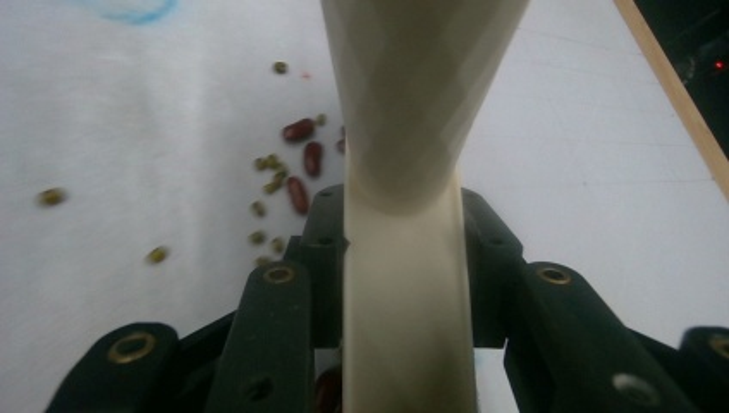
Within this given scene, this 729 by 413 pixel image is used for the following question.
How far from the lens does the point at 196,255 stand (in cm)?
12.2

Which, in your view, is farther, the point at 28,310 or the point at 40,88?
the point at 40,88

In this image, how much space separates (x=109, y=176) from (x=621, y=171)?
0.904 feet

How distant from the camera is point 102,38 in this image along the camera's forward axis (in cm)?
13.9

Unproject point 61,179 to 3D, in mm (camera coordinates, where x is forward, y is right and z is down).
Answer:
(115, -94, -8)

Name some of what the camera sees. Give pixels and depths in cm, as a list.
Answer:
- handle (410, 258): 8.4 cm

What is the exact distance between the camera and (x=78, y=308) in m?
0.104

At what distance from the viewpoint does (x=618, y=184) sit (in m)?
0.231

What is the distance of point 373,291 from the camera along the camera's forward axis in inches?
3.16

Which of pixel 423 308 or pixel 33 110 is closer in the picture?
pixel 423 308

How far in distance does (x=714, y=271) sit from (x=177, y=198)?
30.9 centimetres

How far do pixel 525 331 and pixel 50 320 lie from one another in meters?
0.120

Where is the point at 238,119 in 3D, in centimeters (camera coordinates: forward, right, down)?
(14.7, -5.0, -3.4)

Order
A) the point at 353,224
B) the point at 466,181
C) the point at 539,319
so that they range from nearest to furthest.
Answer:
the point at 539,319 < the point at 353,224 < the point at 466,181

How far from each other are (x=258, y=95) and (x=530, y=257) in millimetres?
144

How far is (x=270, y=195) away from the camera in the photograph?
13.9 cm

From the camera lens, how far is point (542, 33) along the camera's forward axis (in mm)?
269

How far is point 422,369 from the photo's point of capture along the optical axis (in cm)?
7.3
